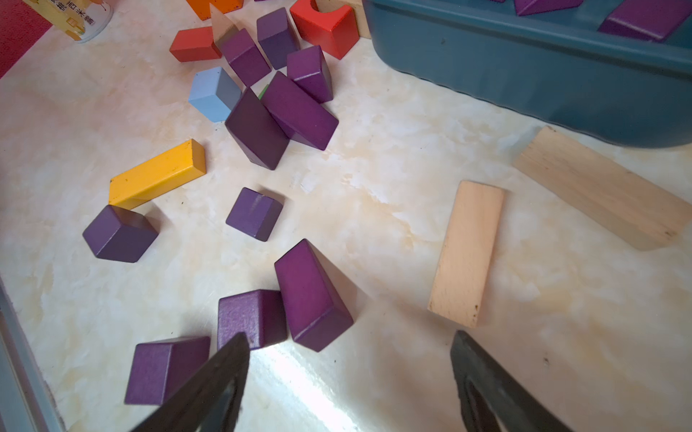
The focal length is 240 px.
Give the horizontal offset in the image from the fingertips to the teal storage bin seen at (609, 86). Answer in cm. Right 12.4 centimetres
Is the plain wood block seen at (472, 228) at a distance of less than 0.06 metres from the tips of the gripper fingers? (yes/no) No
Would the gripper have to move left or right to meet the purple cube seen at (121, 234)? Left
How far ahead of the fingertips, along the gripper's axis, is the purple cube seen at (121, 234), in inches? 3.7 inches
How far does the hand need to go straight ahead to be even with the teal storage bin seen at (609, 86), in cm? 6.6 centimetres
